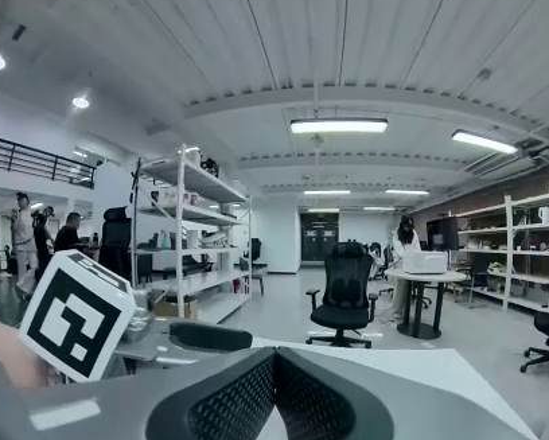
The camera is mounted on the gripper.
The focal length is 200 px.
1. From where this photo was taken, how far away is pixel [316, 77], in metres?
1.692
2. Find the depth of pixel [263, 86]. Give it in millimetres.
1953
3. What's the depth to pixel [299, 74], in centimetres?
176.6
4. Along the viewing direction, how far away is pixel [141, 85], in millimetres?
1567
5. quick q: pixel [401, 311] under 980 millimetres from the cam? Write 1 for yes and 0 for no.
0
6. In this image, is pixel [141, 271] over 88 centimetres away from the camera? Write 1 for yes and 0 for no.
1
